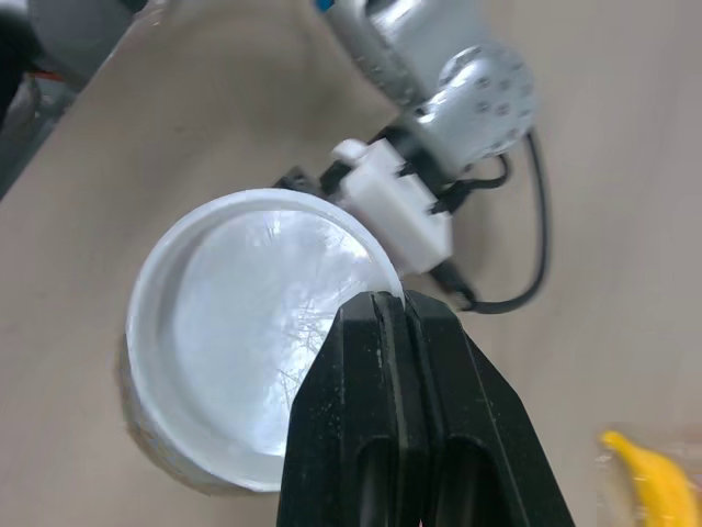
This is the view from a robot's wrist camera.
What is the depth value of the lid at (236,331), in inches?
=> 4.2 inches
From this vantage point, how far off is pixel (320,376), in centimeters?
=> 6.6 centimeters
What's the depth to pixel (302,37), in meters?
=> 0.262 meters
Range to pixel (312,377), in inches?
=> 2.6 inches
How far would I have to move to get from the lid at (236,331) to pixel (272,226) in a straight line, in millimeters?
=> 28 millimeters
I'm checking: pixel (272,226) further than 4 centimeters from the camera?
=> yes
